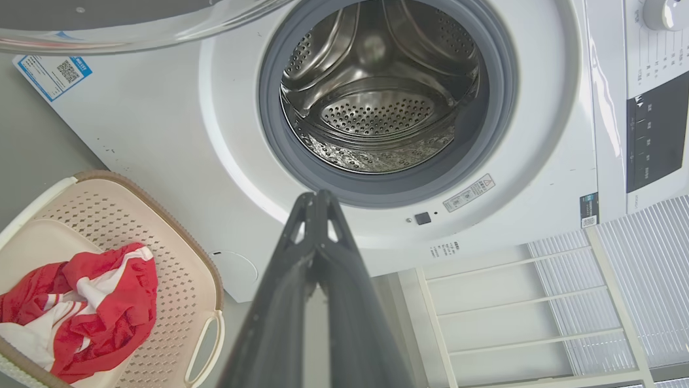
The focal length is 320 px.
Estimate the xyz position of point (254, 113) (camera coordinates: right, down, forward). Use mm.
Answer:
(-132, -118, 461)

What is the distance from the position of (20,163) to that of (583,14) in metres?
0.758

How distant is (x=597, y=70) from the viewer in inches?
15.60

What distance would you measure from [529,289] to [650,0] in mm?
1751

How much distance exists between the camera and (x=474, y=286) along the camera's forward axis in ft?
6.328

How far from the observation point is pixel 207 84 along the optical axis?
43.0cm

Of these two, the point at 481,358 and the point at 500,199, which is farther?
the point at 481,358

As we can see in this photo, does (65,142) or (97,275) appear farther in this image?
(65,142)

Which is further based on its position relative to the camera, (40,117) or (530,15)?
(40,117)

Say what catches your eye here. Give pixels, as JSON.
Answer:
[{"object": "white wire rack", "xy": [527, 322]}]

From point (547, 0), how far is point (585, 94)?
0.132m

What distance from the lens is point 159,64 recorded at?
403mm

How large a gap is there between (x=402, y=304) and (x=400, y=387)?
214.6 centimetres

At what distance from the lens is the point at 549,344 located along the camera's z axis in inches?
67.72

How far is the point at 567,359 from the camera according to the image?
1.675m

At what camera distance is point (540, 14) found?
363 mm

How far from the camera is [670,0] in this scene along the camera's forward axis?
337 millimetres

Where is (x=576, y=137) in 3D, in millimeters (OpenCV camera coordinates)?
(314, -77, 445)
